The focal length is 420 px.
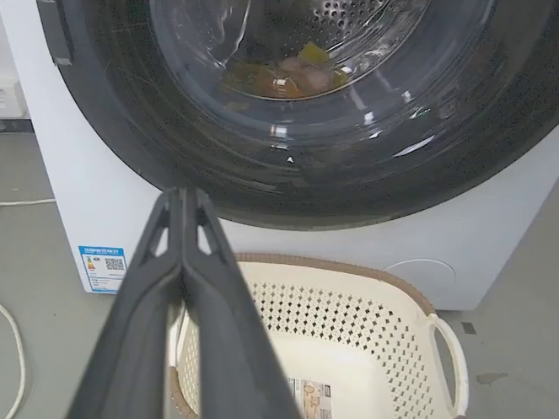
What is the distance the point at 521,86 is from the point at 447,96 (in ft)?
0.199

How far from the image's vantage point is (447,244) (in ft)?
1.978

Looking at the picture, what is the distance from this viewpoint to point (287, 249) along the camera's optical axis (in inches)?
23.37

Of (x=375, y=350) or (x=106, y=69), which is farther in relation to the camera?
(x=375, y=350)

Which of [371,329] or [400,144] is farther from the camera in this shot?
[371,329]

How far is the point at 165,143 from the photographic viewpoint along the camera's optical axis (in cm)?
42.9

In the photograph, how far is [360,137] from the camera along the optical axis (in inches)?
18.68

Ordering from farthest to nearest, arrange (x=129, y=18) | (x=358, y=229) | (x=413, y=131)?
1. (x=358, y=229)
2. (x=413, y=131)
3. (x=129, y=18)

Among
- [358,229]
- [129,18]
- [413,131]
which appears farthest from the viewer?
[358,229]

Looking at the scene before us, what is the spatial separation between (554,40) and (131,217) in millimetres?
485

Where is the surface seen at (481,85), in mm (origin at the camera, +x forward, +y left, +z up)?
(421, -187, 117)

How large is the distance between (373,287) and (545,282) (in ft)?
1.291

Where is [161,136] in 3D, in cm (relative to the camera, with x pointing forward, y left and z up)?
(42.4, 12.5, 7.8)

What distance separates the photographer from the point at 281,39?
43.2cm

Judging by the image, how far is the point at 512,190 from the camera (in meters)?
0.546

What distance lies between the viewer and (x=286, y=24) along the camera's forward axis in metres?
0.422

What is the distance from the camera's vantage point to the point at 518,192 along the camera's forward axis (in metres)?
0.548

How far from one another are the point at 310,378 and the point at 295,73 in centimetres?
42.1

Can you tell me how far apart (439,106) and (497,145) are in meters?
0.065

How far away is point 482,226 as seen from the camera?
1.909 feet

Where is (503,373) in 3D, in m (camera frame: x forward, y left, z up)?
(0.673, -0.313, -0.232)

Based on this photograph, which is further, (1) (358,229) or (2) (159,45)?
(1) (358,229)

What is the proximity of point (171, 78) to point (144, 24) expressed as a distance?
0.063 m
